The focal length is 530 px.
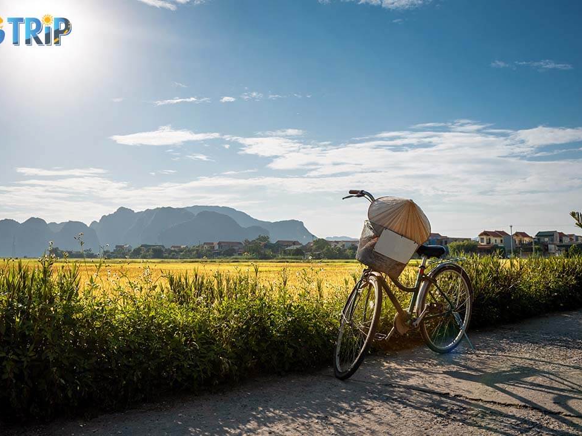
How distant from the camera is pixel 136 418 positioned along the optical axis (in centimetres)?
450

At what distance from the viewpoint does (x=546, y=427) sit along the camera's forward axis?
4289 millimetres

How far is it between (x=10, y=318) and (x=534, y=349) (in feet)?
21.3

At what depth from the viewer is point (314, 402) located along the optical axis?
4936 millimetres

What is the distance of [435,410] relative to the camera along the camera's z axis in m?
4.67

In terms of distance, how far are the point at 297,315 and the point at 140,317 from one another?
6.14 ft

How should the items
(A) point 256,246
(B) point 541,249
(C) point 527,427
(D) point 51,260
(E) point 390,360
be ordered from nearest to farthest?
(C) point 527,427
(D) point 51,260
(E) point 390,360
(B) point 541,249
(A) point 256,246

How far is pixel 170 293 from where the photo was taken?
627 centimetres

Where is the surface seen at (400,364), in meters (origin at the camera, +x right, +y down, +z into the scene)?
(1.30, 1.75, 6.28)

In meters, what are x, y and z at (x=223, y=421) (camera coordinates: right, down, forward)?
(-0.57, 1.72, 4.44)

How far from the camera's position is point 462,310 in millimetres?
7168

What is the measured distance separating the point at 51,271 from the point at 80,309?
0.65 metres

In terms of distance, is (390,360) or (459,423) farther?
(390,360)

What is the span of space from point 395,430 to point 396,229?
2324 millimetres

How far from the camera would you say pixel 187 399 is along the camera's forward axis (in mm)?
4965

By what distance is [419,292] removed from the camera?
21.0 ft

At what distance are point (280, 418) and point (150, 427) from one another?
1082 mm

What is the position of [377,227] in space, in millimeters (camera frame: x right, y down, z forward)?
(973, 114, 5953)

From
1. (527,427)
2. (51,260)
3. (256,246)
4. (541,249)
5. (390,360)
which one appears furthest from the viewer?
(256,246)

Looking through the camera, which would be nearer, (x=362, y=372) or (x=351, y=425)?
(x=351, y=425)

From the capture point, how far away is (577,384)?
555cm

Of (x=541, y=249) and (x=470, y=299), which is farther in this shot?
(x=541, y=249)

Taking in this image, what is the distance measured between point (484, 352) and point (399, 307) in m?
1.85
